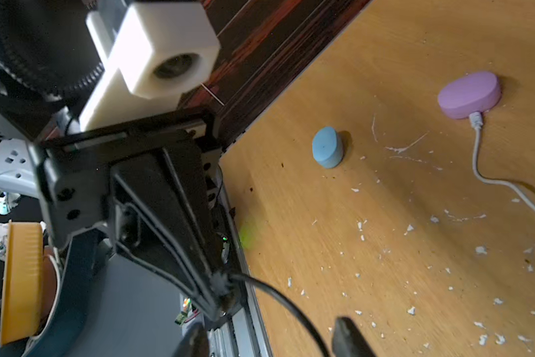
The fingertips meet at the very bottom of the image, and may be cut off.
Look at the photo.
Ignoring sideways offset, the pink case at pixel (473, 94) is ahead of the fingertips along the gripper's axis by 284 mm.
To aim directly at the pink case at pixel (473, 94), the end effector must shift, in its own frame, down.
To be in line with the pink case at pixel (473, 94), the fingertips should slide 223 mm right.
